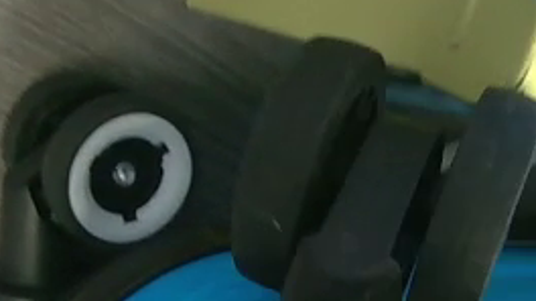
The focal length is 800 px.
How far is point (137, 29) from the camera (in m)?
0.304
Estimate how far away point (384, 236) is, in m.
0.143
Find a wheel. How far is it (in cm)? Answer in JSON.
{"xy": [116, 161], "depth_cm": 26.4}
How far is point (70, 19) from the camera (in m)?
0.290
